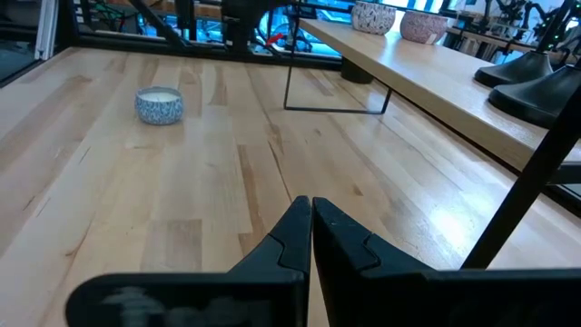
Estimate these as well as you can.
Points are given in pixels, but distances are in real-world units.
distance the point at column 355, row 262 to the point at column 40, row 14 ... 74.7 cm
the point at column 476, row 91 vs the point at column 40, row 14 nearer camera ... the point at column 476, row 91
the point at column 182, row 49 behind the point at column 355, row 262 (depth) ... 61.6 cm
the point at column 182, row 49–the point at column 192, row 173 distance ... 47.5 cm
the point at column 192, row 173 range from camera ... 31.6 cm
